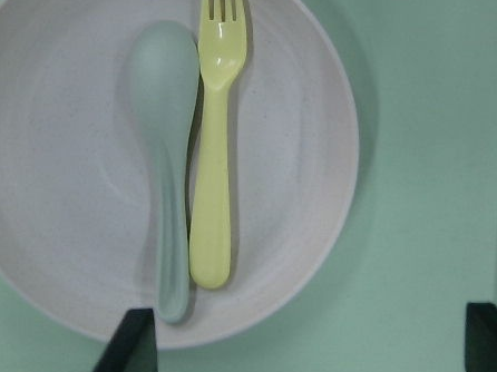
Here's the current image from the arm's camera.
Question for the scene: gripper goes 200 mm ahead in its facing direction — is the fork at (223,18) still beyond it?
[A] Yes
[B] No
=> [B]
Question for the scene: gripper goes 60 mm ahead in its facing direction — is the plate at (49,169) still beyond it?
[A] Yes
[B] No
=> [A]
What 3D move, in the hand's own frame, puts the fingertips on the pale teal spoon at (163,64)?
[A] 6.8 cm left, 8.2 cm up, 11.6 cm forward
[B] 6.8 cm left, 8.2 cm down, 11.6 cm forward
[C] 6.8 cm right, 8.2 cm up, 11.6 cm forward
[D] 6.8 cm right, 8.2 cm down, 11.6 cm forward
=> [A]
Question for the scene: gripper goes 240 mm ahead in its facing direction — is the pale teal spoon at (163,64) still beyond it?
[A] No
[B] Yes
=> [A]
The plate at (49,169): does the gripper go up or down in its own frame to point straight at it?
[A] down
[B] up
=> [B]
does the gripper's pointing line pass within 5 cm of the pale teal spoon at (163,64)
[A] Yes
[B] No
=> [B]
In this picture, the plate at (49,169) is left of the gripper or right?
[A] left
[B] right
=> [A]
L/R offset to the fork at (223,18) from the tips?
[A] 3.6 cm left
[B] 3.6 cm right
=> [A]
